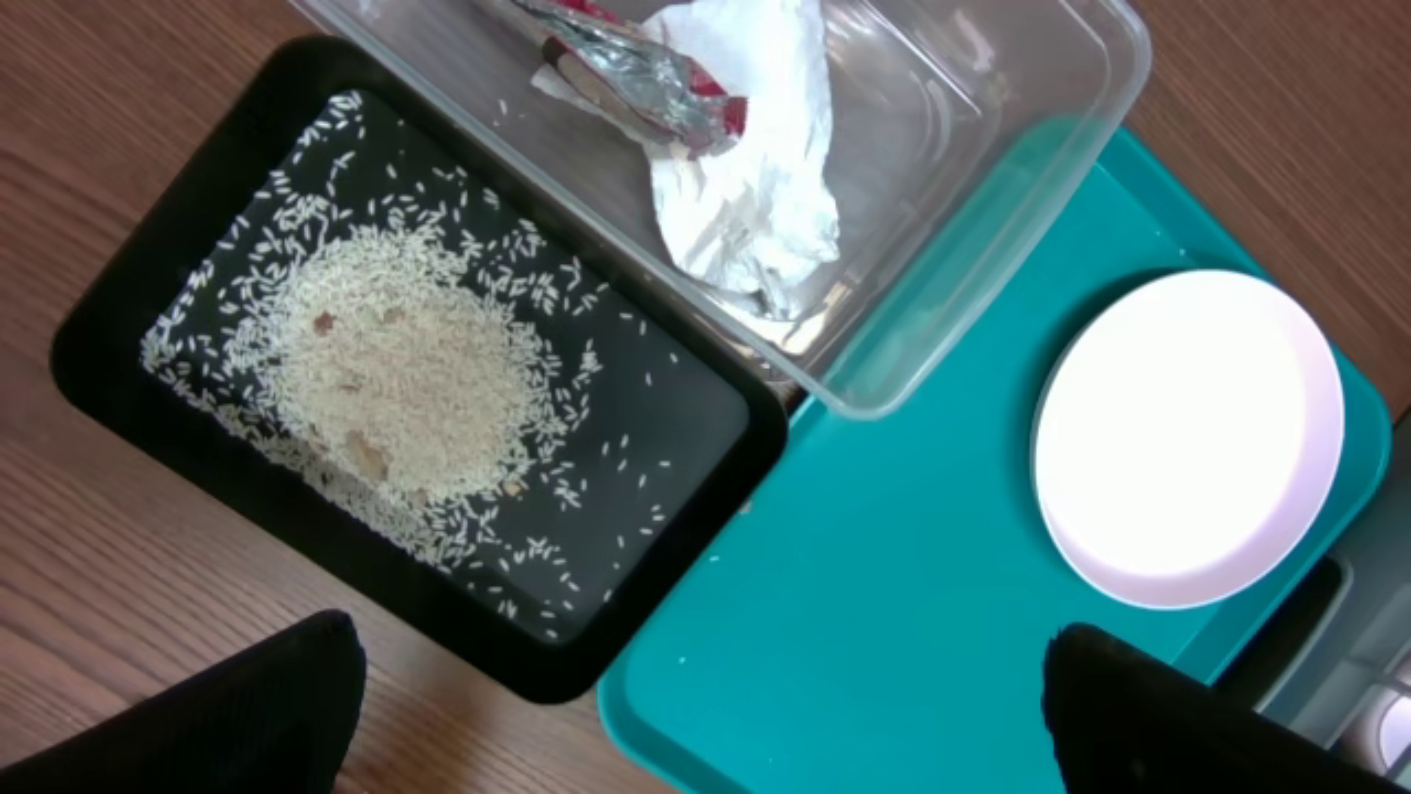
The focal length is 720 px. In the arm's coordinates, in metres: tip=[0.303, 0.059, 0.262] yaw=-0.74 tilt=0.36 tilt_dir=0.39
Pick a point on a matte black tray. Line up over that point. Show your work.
Matte black tray: pixel (669, 411)
Where the gripper would land: (620, 397)
Error right in the image ≈ 0.024 m
Error up in the image ≈ -0.007 m
Image right, in the arm's axes = (cos(yaw), sin(yaw)) = (cos(-0.74), sin(-0.74)) = (0.738, -0.674)
Image up, in the arm's axes = (-sin(yaw), cos(yaw)) = (0.674, 0.738)
Move = error right × image right + error up × image up = 0.024 × (0.738, -0.674) + (-0.007) × (0.674, 0.738) = (0.013, -0.021) m
New position = tip + move = (0.303, 0.059) + (0.013, -0.021) = (0.316, 0.038) m
Distance to move = √(0.013² + (-0.021)²) = 0.025 m
Lined up already (within 0.02 m)? 0.025 ≥ 0.02, so no
